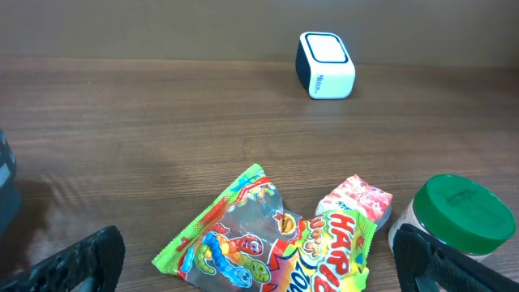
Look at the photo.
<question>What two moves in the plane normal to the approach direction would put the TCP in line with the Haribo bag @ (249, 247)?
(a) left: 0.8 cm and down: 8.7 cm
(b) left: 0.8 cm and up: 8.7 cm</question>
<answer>a</answer>
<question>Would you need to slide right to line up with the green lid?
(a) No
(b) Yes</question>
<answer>b</answer>
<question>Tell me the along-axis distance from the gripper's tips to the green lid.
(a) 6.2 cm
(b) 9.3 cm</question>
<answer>b</answer>
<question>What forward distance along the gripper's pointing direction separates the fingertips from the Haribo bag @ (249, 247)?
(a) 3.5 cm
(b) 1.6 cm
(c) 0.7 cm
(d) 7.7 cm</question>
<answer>d</answer>
